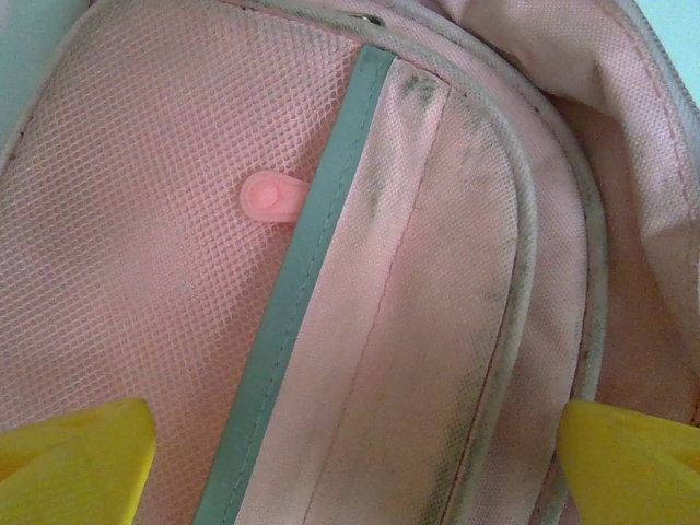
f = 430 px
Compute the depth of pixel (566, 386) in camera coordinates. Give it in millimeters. The camera is 104 millimeters from pixel (566, 386).
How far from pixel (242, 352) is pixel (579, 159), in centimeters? It comes to 10.1 centimeters.
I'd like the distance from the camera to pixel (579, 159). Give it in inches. About 4.4 inches from the camera.
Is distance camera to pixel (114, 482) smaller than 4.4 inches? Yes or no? Yes.
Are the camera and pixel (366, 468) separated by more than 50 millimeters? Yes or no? Yes.
